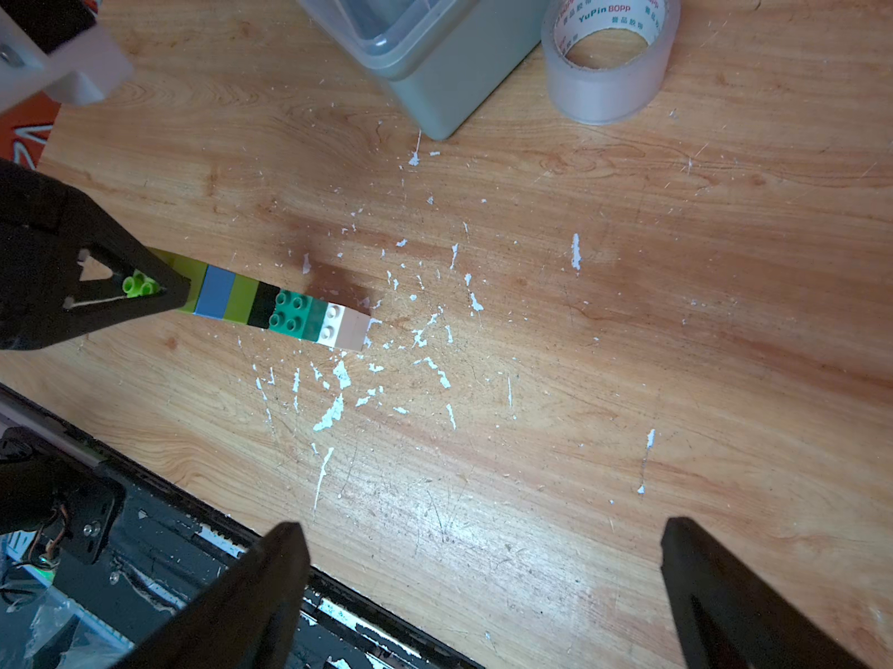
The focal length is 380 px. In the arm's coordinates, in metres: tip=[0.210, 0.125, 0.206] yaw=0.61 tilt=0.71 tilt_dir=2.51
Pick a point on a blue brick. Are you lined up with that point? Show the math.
Blue brick: pixel (217, 284)
Going straight down, the gripper lands at: (553, 453)
Gap right in the picture: about -0.213 m
Gap up in the picture: about 0.105 m
Picture right, in the arm's axes = (cos(yaw), sin(yaw)) = (cos(0.61), sin(0.61)) = (0.820, 0.573)
Picture up, in the arm's axes = (-sin(yaw), cos(yaw)) = (-0.573, 0.820)
Move = gap right * picture right + gap up * picture up = -0.213 * (0.820, 0.573) + 0.105 * (-0.573, 0.820) = (-0.235, -0.036) m
New position = tip + move = (0.210, 0.125) + (-0.235, -0.036) = (-0.025, 0.089) m
Distance to move = sqrt((-0.235)^2 + (-0.036)^2) = 0.238 m
Lined up (within 0.02 m)? 0.238 >= 0.02, so no
